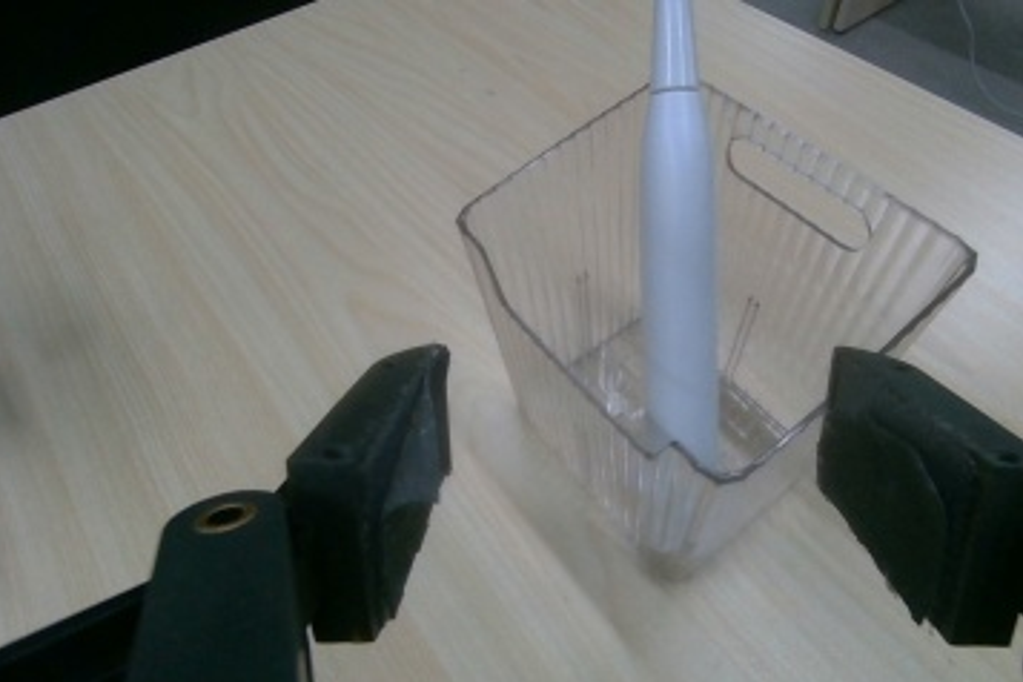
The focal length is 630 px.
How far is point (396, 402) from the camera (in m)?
0.08
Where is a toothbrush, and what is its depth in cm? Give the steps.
Pixel: (677, 164)
Edge pixels: (642, 235), (713, 234)
Size in pixels = sqrt((713 - 642)^2 + (235 - 234)^2) = 71 px
Real size ≈ 2.2 cm
Distance = focal length * real size / size in pixels = 630 * 2.2 / 71 = 19.5 cm
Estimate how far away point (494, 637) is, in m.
0.21
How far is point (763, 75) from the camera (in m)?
0.40
